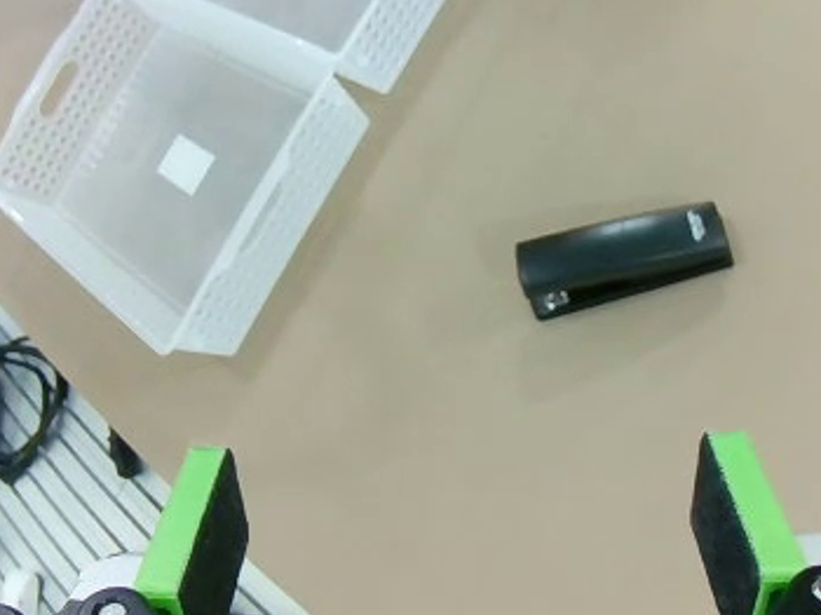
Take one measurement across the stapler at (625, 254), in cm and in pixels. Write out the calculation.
True span ≈ 11.4 cm
Edges: (520, 285), (723, 227)
Span in the image = √((723 − 520)² + (285 − 227)²) = 211 px
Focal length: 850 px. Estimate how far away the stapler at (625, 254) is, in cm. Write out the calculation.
Depth = focal length × true span ÷ span in the image = 850 × 11.4 ÷ 211 = 45.9 cm
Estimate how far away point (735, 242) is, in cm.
46.8
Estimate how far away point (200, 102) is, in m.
0.665
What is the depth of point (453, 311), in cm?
52.2
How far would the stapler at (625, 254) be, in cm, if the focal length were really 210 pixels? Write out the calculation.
Depth = focal length × true span ÷ span in the image = 210 × 11.4 ÷ 211 = 11.3 cm
